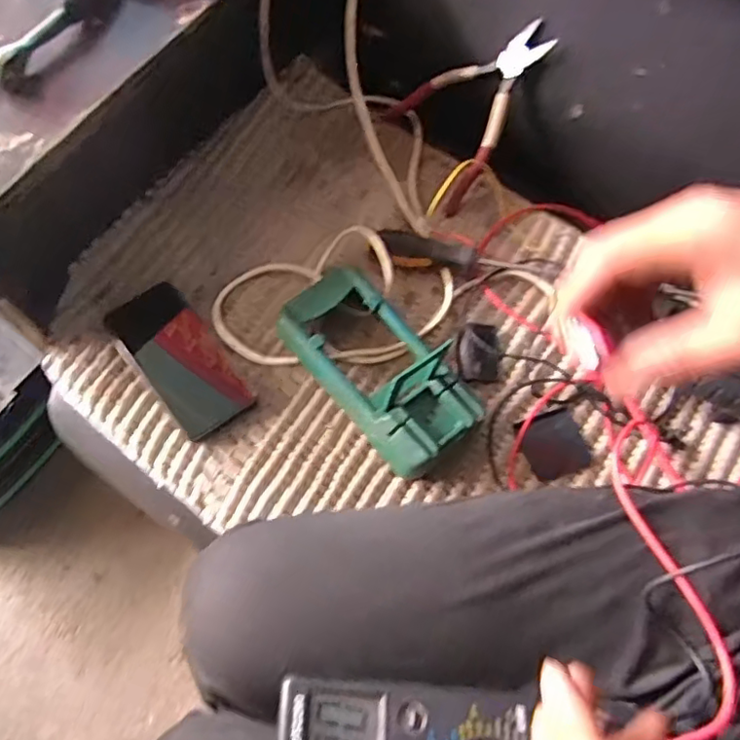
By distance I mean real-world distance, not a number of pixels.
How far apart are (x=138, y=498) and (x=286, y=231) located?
1.062ft

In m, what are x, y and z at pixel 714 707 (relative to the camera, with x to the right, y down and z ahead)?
(0.178, 0.177, 0.312)

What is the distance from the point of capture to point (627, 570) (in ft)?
1.15

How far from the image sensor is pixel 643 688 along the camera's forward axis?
1.063ft

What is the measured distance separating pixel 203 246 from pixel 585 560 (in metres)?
0.47

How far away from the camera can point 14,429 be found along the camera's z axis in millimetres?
724

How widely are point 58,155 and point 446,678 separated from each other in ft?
1.54

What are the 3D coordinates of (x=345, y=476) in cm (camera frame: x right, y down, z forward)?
(-2.4, 10.0, 53.3)

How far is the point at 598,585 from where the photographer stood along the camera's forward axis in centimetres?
34.8

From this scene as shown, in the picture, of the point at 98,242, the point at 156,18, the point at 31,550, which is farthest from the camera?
the point at 31,550

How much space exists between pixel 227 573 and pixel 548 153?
54.3 centimetres

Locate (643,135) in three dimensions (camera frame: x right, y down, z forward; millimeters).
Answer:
(262, -226, 628)

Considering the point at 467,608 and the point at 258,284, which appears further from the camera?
the point at 258,284

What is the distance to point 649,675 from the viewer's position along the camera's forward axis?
0.33m

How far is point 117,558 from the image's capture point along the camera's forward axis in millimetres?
819

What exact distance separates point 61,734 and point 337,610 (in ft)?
2.15

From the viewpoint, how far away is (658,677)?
0.33 m

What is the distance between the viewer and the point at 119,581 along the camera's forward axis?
810 millimetres

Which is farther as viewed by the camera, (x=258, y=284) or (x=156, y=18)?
(x=258, y=284)

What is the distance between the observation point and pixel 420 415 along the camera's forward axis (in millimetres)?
519

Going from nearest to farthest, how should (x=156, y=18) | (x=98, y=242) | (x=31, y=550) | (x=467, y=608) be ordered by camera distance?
(x=467, y=608), (x=156, y=18), (x=98, y=242), (x=31, y=550)

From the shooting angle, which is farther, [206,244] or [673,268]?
[206,244]

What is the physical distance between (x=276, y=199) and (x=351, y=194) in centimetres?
8.3
